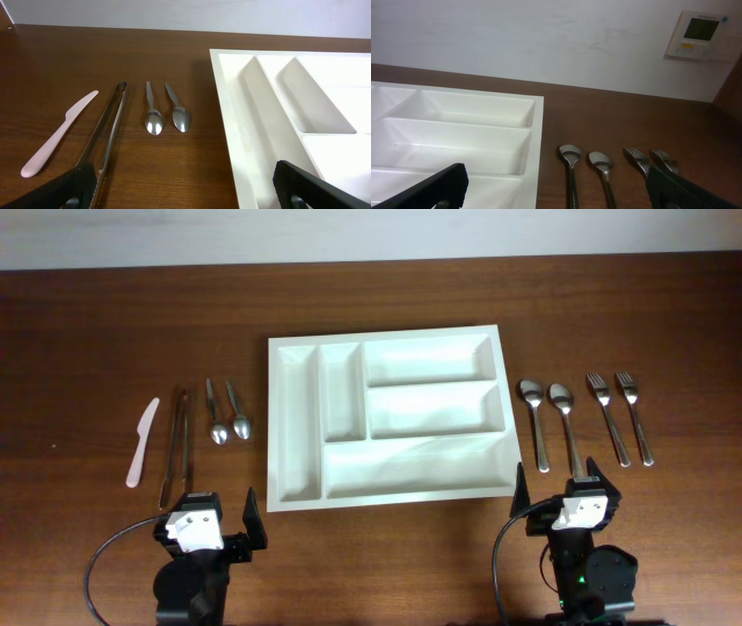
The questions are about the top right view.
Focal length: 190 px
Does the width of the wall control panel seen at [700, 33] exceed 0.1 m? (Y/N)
Y
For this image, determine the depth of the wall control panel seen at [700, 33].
0.556 m
